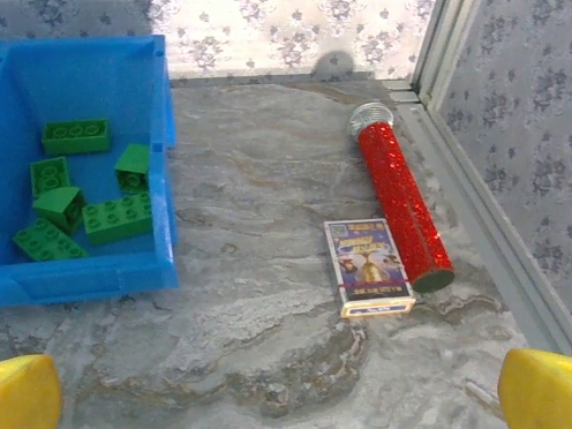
Distance of the red glittery tube at (401, 205) relative to the small printed box at (369, 266)? (Unit: millimetres) Use a full sentence. The actual distance between the small printed box at (369, 266) and the red glittery tube at (401, 205) is close to 68 mm.
Find the depth of the red glittery tube at (401, 205). (Unit: millimetres) Use a full sentence. The red glittery tube at (401, 205) has a depth from the camera of 413 mm.
the depth at the green bricks at (80, 205)? (Unit: millimetres) Use a full sentence. The z-distance from the camera to the green bricks at (80, 205) is 409 mm.
Distance of the spot at (514, 377) from the lens? (Unit: millimetres) Use a full sentence. The z-distance from the camera to the spot at (514, 377) is 91 mm.
Between the green bricks at (80, 205) and the spot at (514, 377), how far is it? (Unit: millimetres) Use a full sentence. The spot at (514, 377) and the green bricks at (80, 205) sit about 398 mm from each other.
How far does the small printed box at (369, 266) lie from the point of view of this shot? (Unit: millimetres) Use a full sentence. From the lens, the small printed box at (369, 266) is about 387 mm away.
distance from the spot at (303, 279) to the spot at (212, 90)? (Unit: millimetres) Use a full sentence. Measured point to point, the spot at (303, 279) and the spot at (212, 90) are 302 mm apart.
